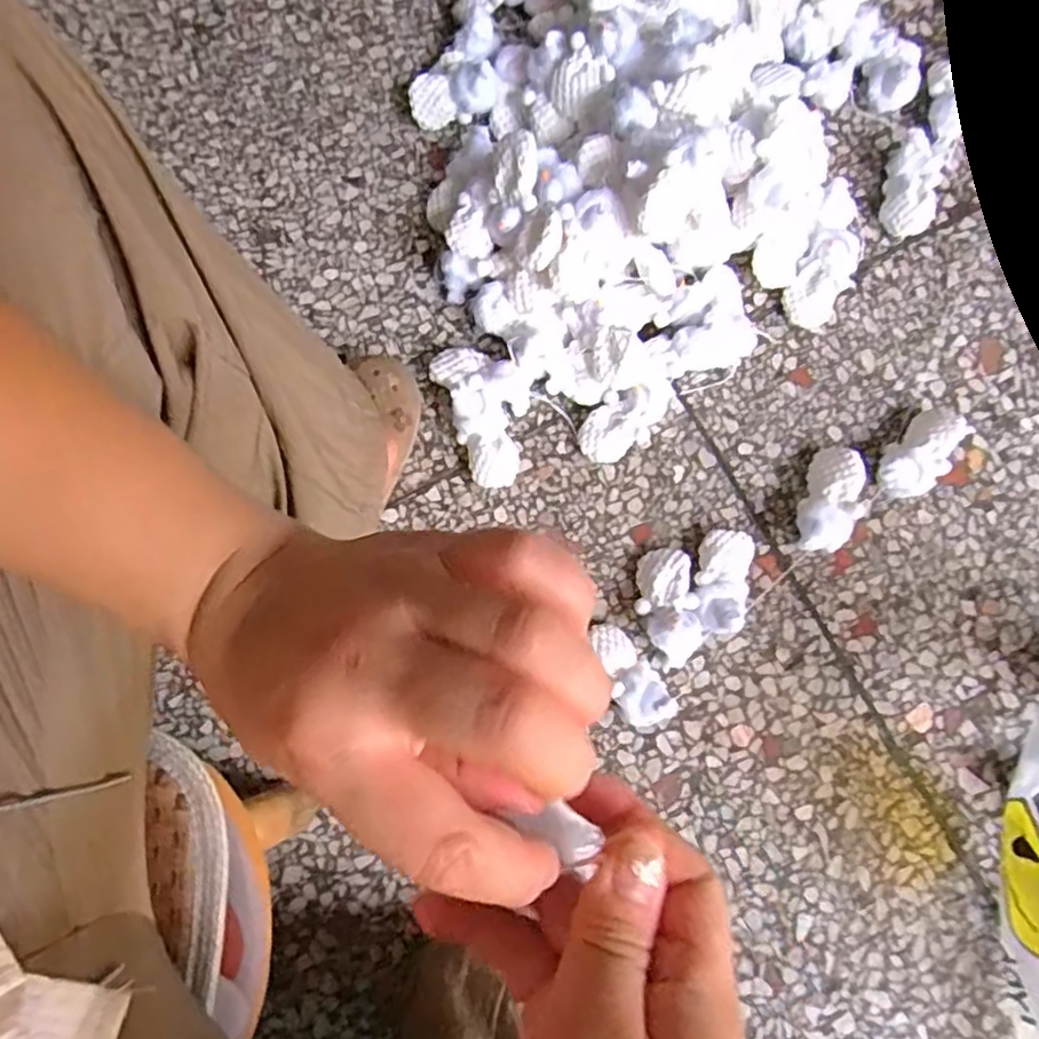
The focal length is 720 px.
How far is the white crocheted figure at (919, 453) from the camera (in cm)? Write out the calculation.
Endpoints: (959, 414), (883, 495)
Actual size ≈ 9.2 cm
Size in the image = √((959 - 883)² + (495 - 414)²) = 111 px
Distance from the camera = focal length × actual size / size in the image = 720 × 9.2 / 111 = 59.7 cm
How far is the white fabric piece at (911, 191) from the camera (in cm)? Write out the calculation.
Endpoints: (921, 128), (900, 240)
Actual size ≈ 10.4 cm
Size in the image = √((921 - 900)² + (240 - 128)²) = 114 px
Distance from the camera = focal length × actual size / size in the image = 720 × 10.4 / 114 = 65.7 cm
